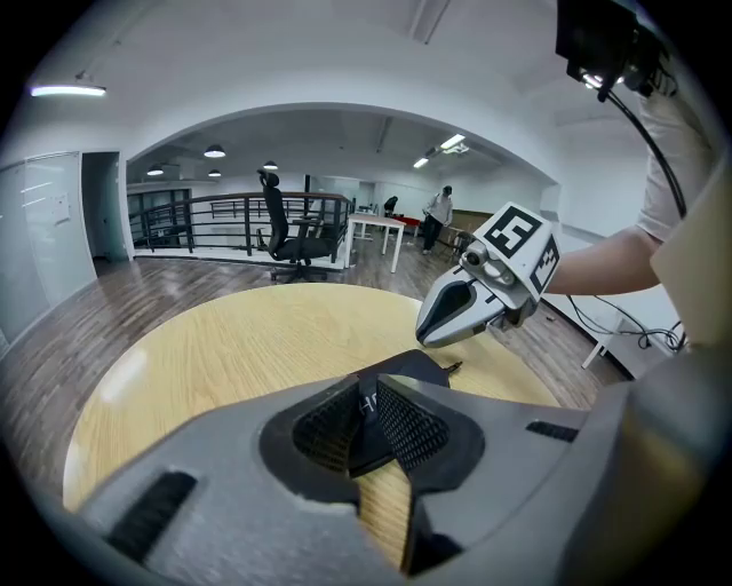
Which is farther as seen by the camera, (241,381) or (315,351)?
(315,351)

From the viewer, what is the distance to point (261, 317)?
0.783 feet

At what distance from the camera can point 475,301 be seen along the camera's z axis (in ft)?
0.590

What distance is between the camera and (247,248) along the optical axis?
7.080 feet

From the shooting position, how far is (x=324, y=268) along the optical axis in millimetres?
2224

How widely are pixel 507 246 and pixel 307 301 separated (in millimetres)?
300

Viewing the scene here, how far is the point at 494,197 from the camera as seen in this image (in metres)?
3.552

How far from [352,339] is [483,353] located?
20.4 centimetres

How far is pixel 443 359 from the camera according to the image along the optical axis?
21.7 centimetres

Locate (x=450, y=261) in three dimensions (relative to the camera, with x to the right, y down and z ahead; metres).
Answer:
(2.005, -0.727, 3.930)

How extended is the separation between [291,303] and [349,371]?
163 mm

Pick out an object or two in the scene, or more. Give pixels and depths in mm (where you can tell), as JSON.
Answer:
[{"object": "office chair", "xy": [277, 215], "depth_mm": 1443}, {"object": "person", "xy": [437, 212]}, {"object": "black shell", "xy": [406, 370], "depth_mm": 134}]

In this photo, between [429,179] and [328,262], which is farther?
[429,179]

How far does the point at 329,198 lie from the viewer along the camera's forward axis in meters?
1.943

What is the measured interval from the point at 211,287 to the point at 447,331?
7.321ft

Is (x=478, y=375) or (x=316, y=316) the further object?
(x=316, y=316)

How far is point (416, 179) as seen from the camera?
5177mm

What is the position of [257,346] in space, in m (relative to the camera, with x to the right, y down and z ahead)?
(-0.138, 0.069, 0.192)
